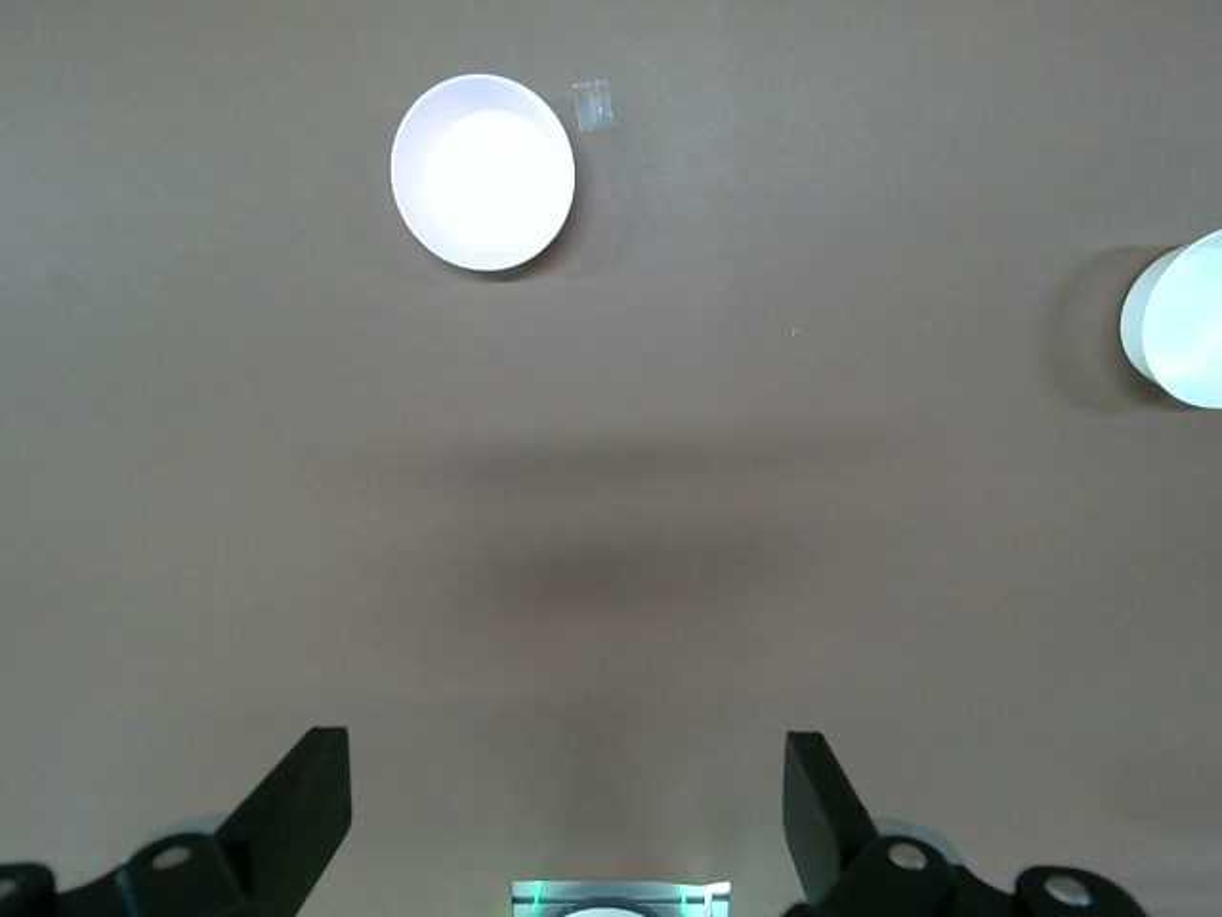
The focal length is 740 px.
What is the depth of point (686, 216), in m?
0.52
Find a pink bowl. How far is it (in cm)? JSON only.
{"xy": [482, 169], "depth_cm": 51.0}
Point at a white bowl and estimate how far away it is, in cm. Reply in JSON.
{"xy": [1180, 321], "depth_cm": 51.3}
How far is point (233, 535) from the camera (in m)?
0.59
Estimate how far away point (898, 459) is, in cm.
55.2
